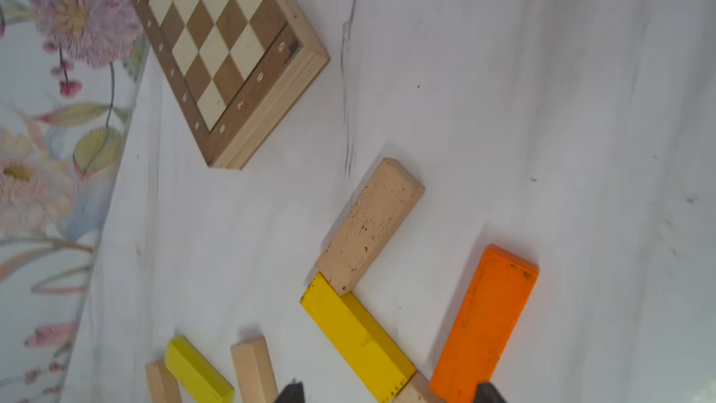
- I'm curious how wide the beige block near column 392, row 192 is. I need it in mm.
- around 30 mm
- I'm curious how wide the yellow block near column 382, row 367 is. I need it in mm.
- around 32 mm
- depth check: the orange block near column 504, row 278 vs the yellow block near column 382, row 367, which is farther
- the yellow block
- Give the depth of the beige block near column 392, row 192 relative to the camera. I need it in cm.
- around 19.9 cm
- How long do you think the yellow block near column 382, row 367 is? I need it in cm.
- around 8.7 cm
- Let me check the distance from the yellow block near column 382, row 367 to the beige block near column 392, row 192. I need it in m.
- around 0.103 m
